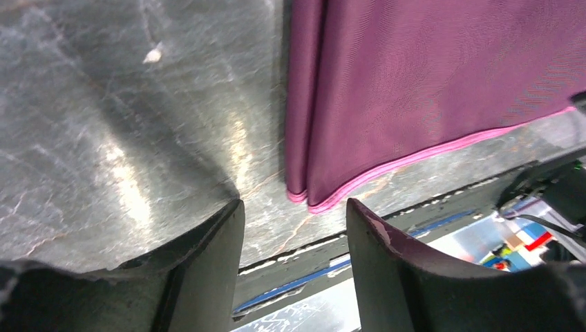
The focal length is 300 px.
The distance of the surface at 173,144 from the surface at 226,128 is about 20 millimeters.
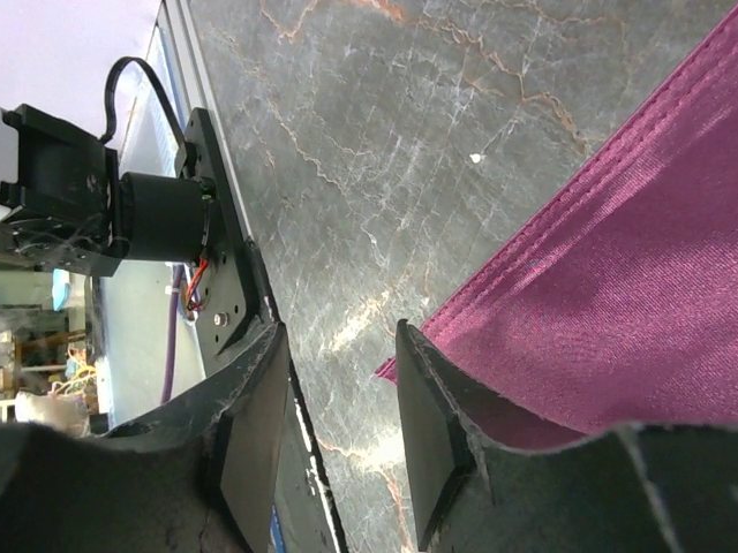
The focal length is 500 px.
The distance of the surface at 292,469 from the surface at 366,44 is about 229 millimeters.
